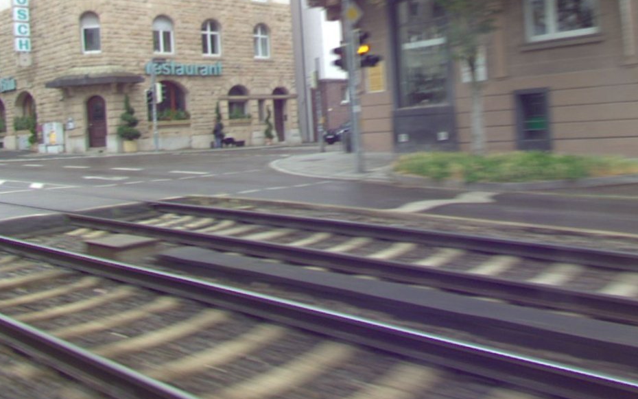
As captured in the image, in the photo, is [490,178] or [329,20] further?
[329,20]

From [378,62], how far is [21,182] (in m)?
10.7

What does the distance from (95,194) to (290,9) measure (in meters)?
31.7

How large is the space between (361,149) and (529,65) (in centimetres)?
473

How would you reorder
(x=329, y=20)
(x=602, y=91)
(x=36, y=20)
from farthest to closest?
(x=329, y=20)
(x=36, y=20)
(x=602, y=91)

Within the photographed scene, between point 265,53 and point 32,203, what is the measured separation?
3029 centimetres

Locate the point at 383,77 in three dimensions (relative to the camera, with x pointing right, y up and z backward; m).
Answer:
(1.87, 3.46, -19.66)

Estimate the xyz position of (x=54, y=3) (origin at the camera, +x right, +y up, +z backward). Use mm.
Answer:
(-13019, 9361, -32894)

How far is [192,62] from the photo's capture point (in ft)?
116

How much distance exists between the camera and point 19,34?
112ft

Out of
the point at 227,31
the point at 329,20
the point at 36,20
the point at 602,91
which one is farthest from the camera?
the point at 329,20

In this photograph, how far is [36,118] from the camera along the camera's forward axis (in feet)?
112

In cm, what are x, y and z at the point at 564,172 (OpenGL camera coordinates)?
(430, 46, -1196)

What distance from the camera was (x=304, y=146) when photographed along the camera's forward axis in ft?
66.1

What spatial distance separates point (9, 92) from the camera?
3733cm

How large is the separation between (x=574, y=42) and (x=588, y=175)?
5.25 m

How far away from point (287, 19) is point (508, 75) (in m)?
25.5

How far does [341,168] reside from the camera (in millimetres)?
14128

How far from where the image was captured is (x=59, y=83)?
109ft

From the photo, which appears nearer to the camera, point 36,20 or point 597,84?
point 597,84

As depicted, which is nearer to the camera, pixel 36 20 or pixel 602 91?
pixel 602 91

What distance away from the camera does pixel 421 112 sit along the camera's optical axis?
18840mm

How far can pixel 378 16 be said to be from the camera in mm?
19441
